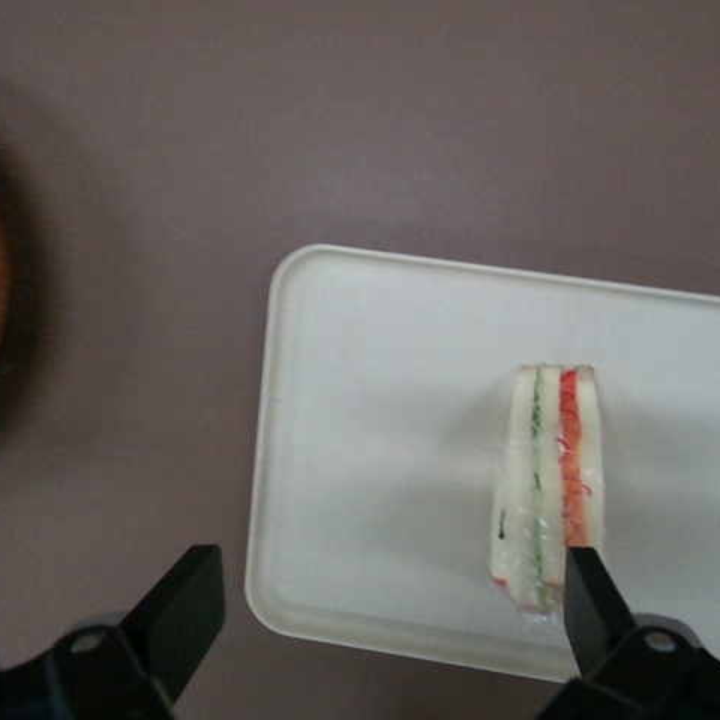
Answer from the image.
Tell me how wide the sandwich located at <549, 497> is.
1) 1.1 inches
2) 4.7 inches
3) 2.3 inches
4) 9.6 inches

3

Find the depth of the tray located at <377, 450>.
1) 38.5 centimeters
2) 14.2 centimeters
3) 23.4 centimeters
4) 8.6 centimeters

1

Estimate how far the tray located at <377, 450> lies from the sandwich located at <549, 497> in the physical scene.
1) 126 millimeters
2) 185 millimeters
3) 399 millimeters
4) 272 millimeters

1

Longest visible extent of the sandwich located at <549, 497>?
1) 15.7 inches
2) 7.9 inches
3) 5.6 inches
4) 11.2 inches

3

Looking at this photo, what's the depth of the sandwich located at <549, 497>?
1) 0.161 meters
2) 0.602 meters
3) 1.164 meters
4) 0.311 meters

4

